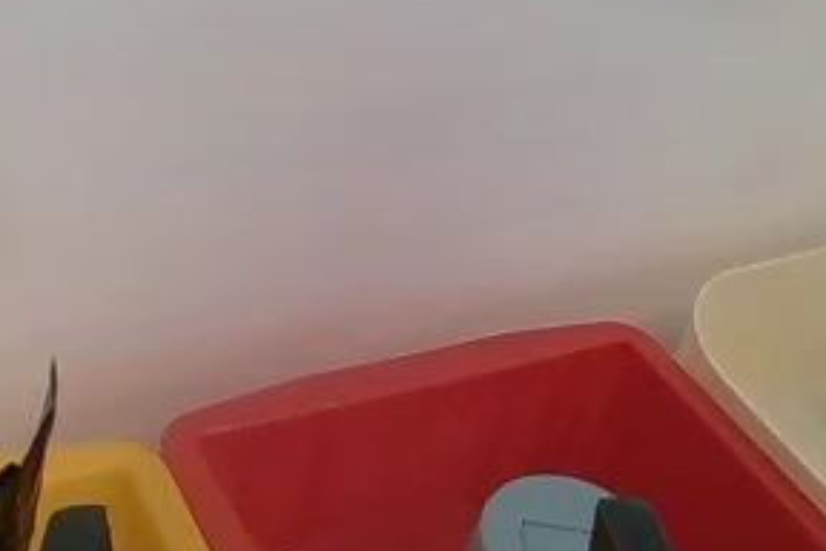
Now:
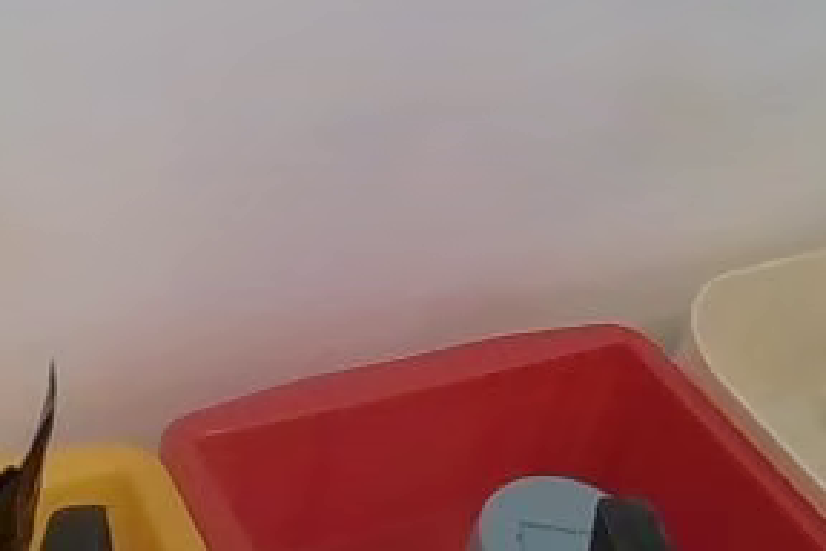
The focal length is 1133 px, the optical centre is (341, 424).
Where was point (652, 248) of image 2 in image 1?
[653, 245]
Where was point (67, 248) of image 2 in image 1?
[67, 244]
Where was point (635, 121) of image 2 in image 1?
[636, 118]
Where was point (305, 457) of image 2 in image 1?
[306, 455]
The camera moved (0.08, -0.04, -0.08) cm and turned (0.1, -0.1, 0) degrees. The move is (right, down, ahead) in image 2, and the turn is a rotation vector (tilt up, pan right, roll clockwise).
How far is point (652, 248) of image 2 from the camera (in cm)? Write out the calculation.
Same point in image 1: (653, 245)
Lens distortion: small
Without the rotation = (653, 245) rotated by (-0.1, 0.1, 0) degrees = (655, 247)
Parallax in x = 655 - 652 = 3 px, too small to triangulate
Estimated depth ~ 45.8 cm
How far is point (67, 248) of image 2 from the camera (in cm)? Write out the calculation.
Same point in image 1: (67, 244)
Lens distortion: small
Without the rotation = (67, 244) rotated by (-0.1, 0.1, 0) degrees = (69, 246)
Parallax in x = 69 - 67 = 2 px, too small to triangulate
Estimated depth ~ 32.4 cm
